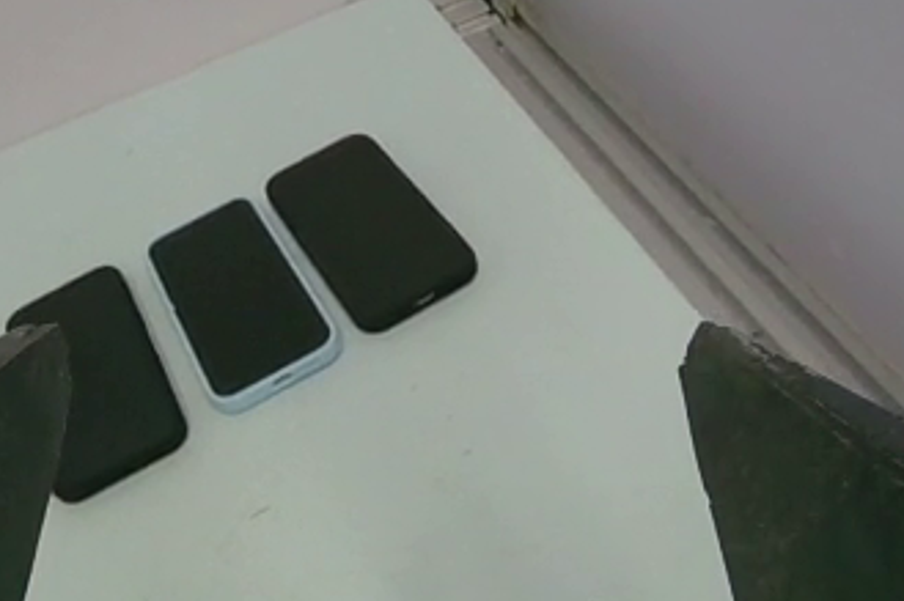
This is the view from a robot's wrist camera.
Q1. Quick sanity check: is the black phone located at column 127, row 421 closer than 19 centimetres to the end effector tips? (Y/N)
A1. N.

